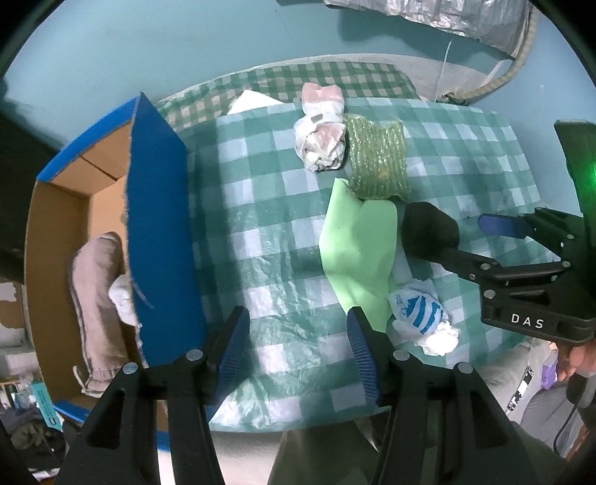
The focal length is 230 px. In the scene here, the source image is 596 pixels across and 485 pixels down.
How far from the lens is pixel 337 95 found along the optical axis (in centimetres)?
21.5

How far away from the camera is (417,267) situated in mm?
222

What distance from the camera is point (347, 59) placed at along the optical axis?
0.624 meters

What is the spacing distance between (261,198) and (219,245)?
0.219ft

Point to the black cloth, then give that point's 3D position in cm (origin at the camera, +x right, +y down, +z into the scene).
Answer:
[428, 231], at (12.0, -1.8, 18.4)

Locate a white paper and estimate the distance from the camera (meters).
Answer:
[249,100], 0.628 meters

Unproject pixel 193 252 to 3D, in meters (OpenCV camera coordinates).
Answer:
(-0.111, 0.001, 0.231)

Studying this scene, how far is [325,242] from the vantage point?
0.226 m

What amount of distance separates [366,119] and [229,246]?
218 millimetres

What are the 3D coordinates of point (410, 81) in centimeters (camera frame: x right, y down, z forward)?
(44.0, -65.7, 61.8)

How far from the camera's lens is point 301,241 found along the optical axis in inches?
9.05

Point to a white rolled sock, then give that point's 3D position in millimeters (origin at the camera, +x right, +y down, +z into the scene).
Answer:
(123, 298), at (-178, 49, 182)

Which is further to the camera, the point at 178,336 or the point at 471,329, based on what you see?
the point at 471,329

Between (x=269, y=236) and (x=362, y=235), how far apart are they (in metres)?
0.093

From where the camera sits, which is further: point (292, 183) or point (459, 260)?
point (292, 183)

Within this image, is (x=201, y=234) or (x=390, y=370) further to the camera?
(x=201, y=234)

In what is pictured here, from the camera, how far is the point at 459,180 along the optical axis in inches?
9.31

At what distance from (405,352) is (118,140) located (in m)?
0.319

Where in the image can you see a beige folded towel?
(97, 298)

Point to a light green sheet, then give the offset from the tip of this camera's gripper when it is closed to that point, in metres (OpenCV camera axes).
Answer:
[357, 254], offset (0.059, -0.032, 0.086)

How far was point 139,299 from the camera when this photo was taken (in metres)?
0.117

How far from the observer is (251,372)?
21.0 centimetres
